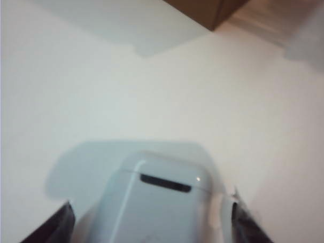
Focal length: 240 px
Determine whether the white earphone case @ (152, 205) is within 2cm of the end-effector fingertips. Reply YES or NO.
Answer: YES
